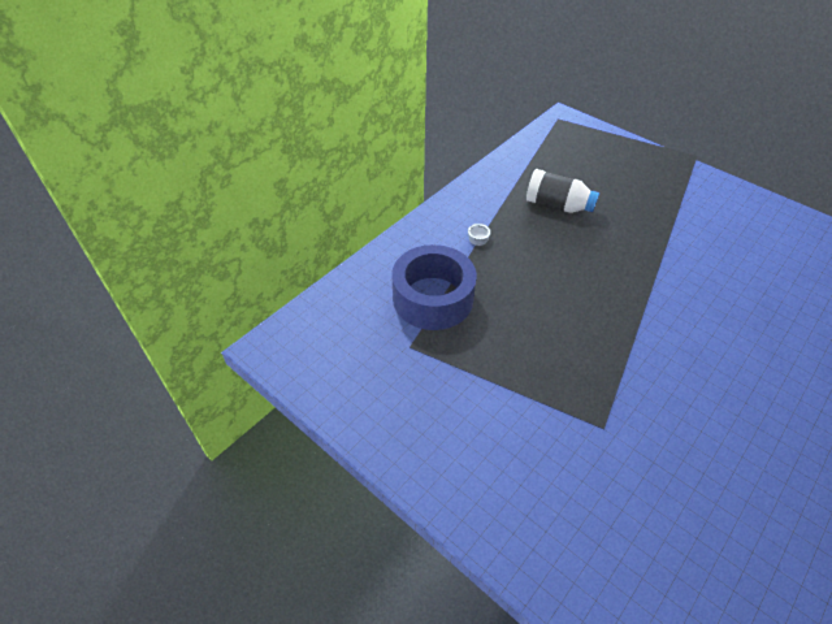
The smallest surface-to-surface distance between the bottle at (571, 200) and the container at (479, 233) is 9.2cm.
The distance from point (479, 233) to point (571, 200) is 14.7cm.
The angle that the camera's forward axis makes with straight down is 40 degrees.
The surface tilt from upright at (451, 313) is 0 degrees.
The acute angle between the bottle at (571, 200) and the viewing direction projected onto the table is 66 degrees.
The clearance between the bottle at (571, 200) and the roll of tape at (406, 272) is 18.8cm.
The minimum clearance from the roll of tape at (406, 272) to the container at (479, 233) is 6.6cm.
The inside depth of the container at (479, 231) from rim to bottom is 1.2cm.
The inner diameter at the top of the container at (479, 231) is 2.7cm.
